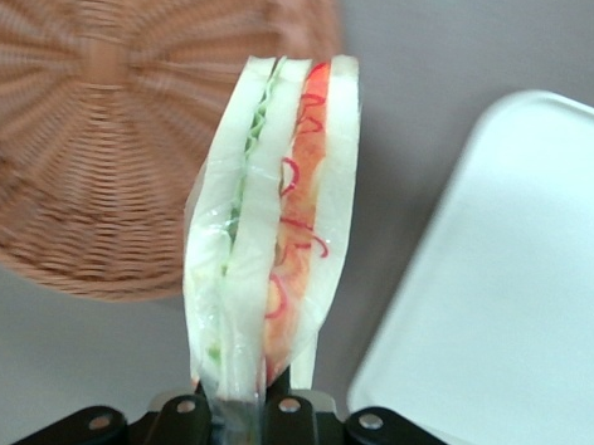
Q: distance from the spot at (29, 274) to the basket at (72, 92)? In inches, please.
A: 4.8 in
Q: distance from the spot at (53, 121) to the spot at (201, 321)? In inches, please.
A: 9.9 in
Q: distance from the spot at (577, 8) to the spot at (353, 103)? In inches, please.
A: 7.2 in
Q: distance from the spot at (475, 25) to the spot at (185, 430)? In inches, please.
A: 10.6 in
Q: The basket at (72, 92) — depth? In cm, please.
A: 31.6 cm
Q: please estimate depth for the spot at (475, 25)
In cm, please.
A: 28.3 cm
